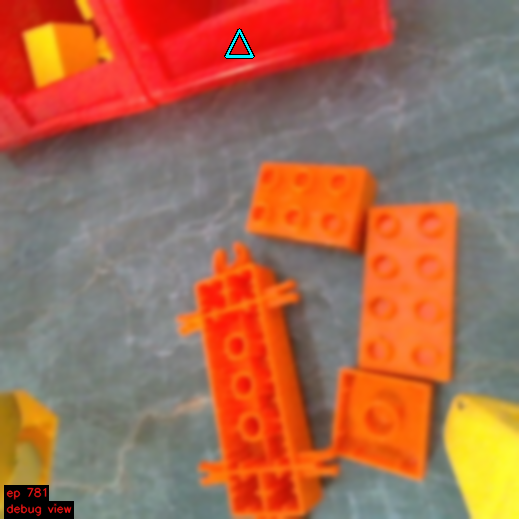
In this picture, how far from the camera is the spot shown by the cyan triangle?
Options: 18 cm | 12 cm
18 cm
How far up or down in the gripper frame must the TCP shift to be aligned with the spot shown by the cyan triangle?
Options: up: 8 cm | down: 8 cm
up: 8 cm
